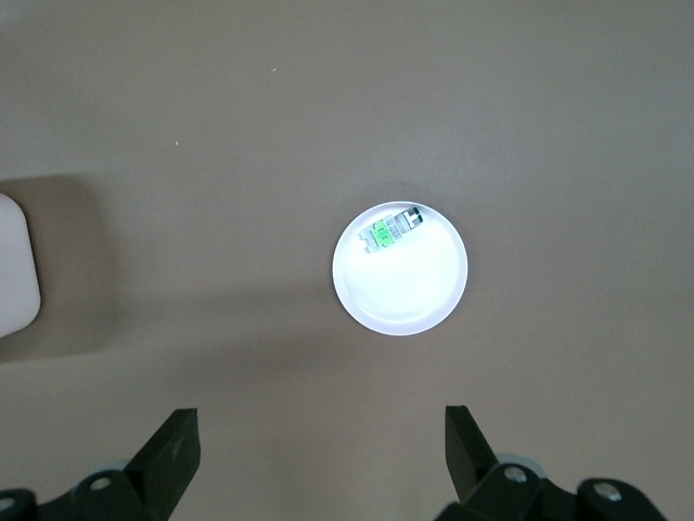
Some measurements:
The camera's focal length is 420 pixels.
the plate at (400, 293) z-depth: 23.3 inches
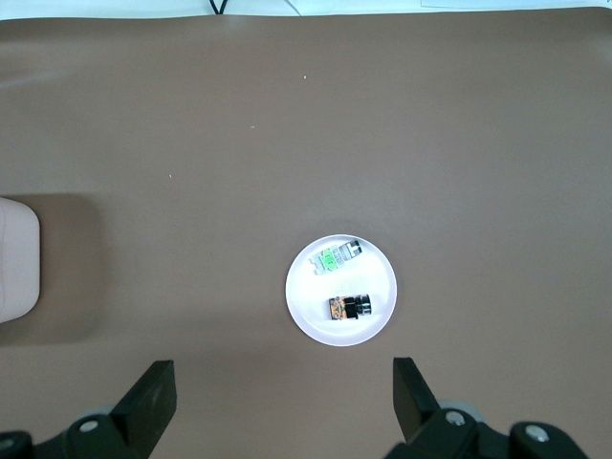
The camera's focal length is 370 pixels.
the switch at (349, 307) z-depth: 23.7 inches
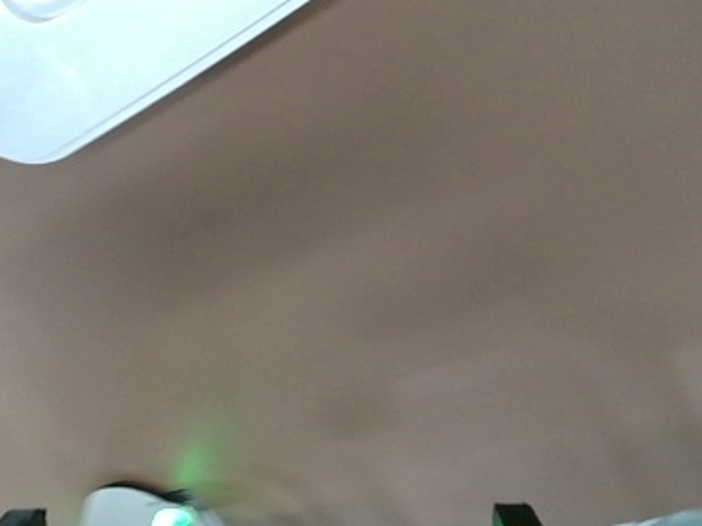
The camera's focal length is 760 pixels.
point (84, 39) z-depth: 18.2 inches
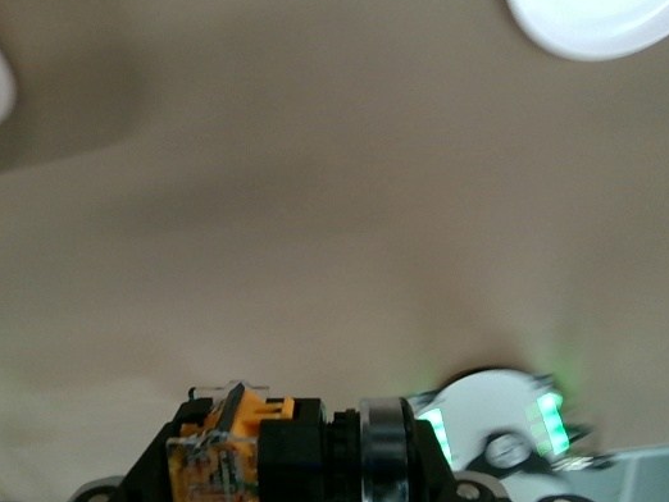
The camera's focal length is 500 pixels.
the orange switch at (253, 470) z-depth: 5.0 inches
